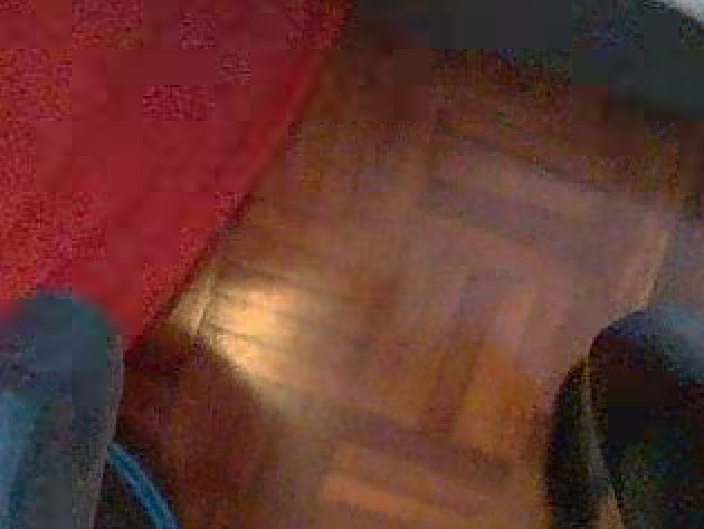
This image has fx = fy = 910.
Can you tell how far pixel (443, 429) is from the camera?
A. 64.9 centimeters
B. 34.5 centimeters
A. 64.9 centimeters
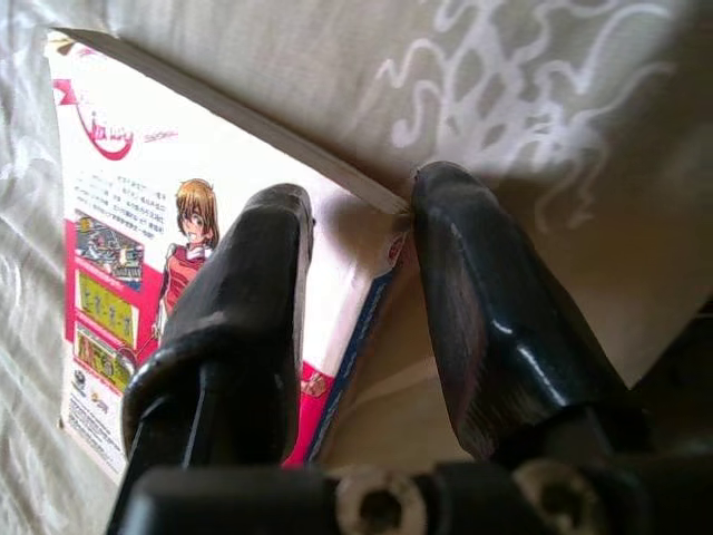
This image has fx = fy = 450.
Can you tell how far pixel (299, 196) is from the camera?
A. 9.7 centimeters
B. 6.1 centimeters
A. 9.7 centimeters
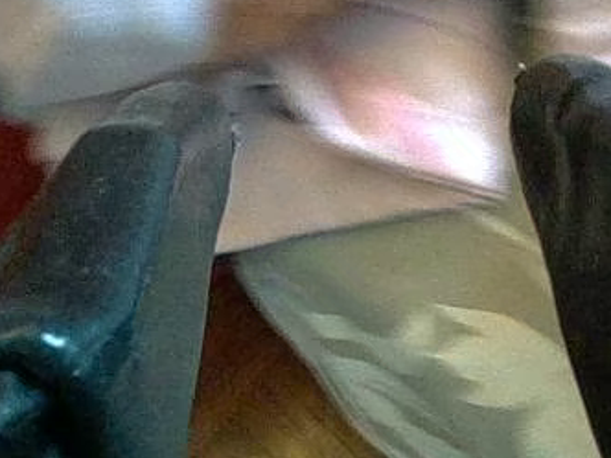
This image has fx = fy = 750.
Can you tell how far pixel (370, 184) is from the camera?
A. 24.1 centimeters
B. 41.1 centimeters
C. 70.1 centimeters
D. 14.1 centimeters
A. 24.1 centimeters
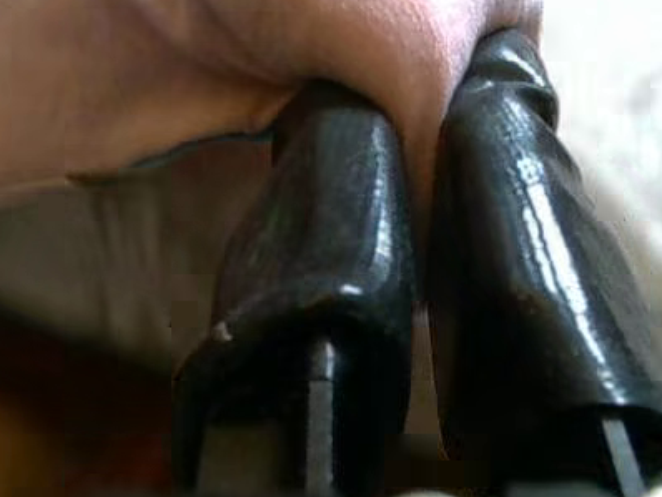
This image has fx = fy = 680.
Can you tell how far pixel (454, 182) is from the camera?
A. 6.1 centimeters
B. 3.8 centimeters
A. 6.1 centimeters
